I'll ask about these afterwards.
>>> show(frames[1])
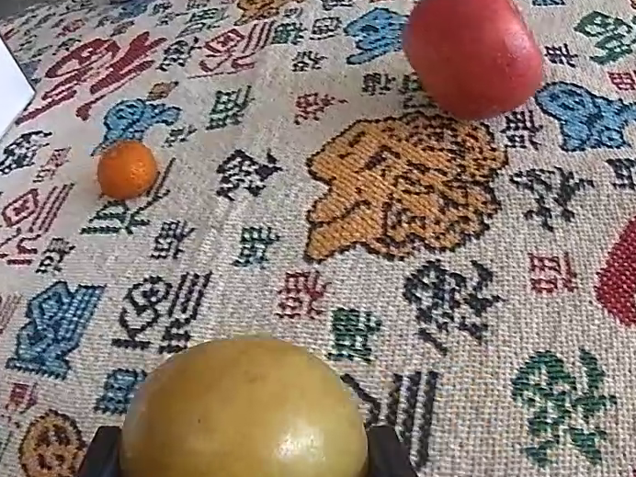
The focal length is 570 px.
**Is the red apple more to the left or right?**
Right

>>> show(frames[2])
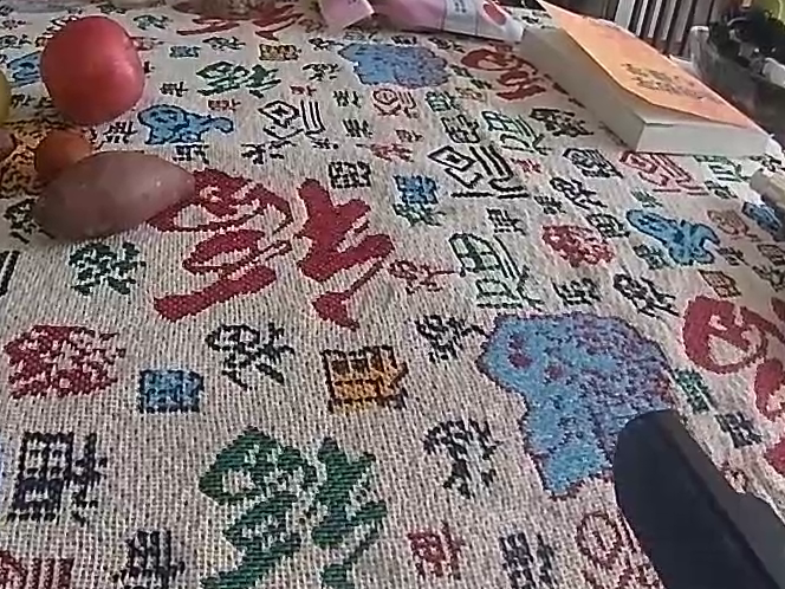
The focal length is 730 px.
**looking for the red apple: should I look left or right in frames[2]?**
Left

